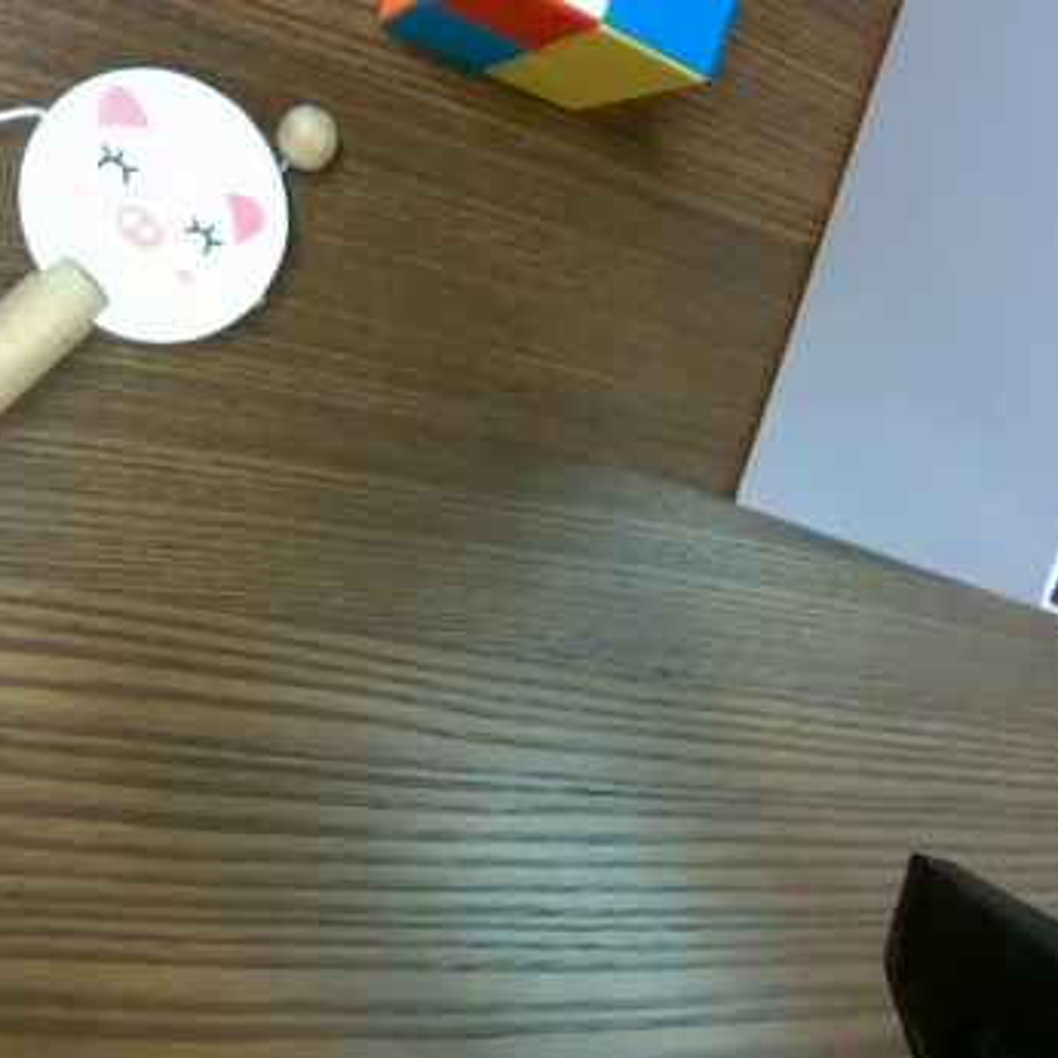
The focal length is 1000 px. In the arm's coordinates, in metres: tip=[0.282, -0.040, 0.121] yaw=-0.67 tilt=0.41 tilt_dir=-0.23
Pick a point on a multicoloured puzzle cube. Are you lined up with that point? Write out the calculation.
Multicoloured puzzle cube: pixel (590, 50)
Where the gripper would land: (185, 542)
Offset right in the image: about 0.074 m
Offset up in the image: about 0.097 m
Image right, in the arm's axes = (cos(yaw), sin(yaw)) = (cos(-0.67), sin(-0.67)) = (0.784, -0.621)
Image up, in the arm's axes = (-sin(yaw), cos(yaw)) = (0.621, 0.784)
Move = offset right * image right + offset up * image up = 0.074 * (0.784, -0.621) + 0.097 * (0.621, 0.784) = (0.118, 0.030) m
New position = tip + move = (0.282, -0.040) + (0.118, 0.030) = (0.400, -0.010) m
Length of the move = sqrt(0.118^2 + 0.030^2) = 0.122 m
Lined up (within 0.02 m)? 0.122 >= 0.02, so no
